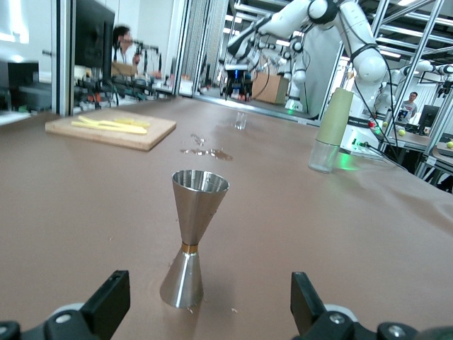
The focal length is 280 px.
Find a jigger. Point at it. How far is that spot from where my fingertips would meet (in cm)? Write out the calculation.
Where the fingertips would meet: pixel (211, 276), depth ≈ 16.4 cm
Jigger: pixel (185, 282), depth ≈ 24.5 cm
Forward = object depth - fingertip depth = 24.5 - 16.4 = 8.1 cm
Right of the fingertips ≈ -2.9 cm
Down from the fingertips ≈ 3.6 cm
Distance = sqrt(forward^2 + right^2 + down^2) = sqrt(8.1^2 + (-2.9)^2 + 3.6^2) = 9.3 cm
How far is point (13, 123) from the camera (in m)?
0.626
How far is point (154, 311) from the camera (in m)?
0.232
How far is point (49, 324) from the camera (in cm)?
10.0
